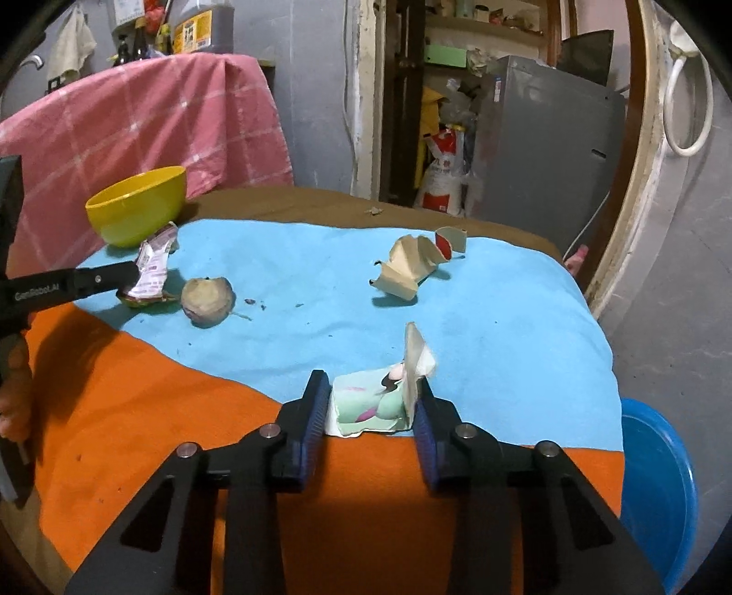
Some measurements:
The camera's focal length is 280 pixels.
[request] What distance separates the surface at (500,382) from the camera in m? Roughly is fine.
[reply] It's 0.10 metres away.
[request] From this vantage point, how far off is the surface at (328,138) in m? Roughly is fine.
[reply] I'd say 0.58 metres.
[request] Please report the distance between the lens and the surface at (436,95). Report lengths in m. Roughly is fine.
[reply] Around 1.11 metres.
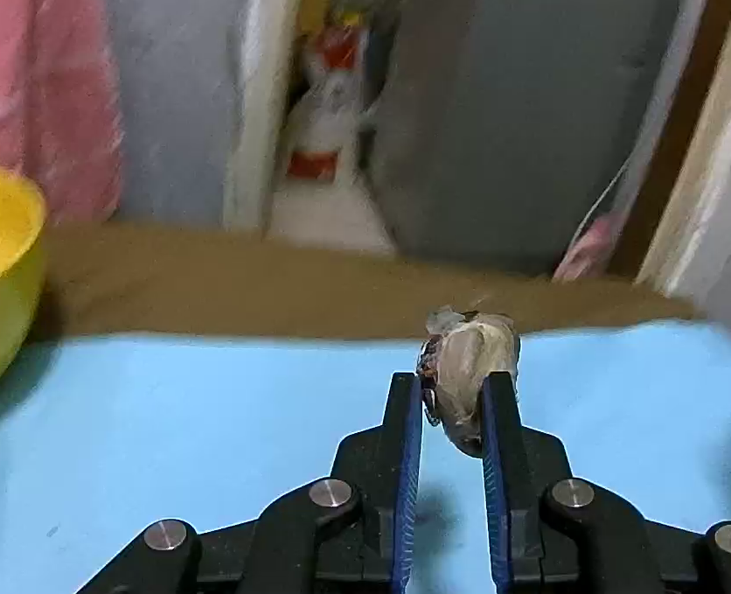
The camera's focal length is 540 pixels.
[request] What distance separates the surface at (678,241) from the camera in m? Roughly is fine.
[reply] It's 0.81 metres away.
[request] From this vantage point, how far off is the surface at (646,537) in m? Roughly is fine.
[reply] I'd say 0.06 metres.
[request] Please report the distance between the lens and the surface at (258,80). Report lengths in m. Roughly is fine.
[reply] Around 0.60 metres.
